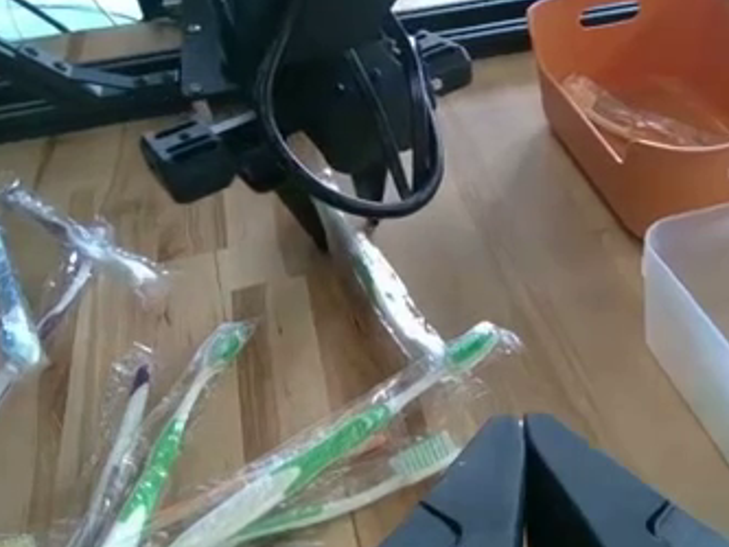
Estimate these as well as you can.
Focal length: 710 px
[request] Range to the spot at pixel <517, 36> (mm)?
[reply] Close to 591 millimetres.
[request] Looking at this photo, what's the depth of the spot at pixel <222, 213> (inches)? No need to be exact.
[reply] The camera is 19 inches from the spot at pixel <222, 213>.
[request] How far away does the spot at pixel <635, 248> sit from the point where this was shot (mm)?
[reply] 404 millimetres from the camera.
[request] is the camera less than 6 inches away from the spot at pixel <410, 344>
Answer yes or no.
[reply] No.
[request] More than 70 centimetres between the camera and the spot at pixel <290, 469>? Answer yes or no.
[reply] No.
